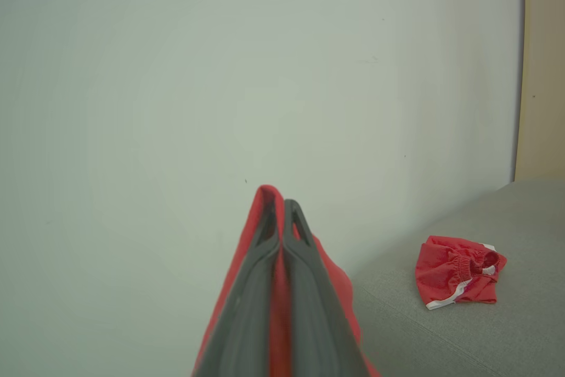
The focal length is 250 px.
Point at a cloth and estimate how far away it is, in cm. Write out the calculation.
Location: (460, 263)
Endpoints: (457, 301), (463, 239)
Apparent size = √((463 − 457)² + (301 − 239)²) = 62 px
True size ≈ 12.1 cm
Distance from the camera = focal length × true size ÷ apparent size = 250 × 12.1 ÷ 62 = 48.8 cm
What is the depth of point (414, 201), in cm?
92.8
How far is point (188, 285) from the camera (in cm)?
55.0
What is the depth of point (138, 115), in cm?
45.1
